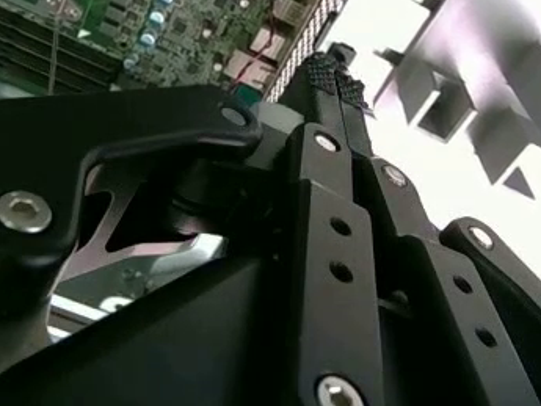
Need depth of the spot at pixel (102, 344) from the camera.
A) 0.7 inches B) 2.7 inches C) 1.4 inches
B)
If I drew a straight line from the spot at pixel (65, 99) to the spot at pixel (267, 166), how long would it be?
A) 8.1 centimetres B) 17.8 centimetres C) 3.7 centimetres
C)
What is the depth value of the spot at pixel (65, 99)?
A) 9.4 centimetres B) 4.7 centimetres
A)
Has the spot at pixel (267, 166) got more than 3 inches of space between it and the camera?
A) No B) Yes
B)
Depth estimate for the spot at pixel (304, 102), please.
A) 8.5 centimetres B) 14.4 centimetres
B)
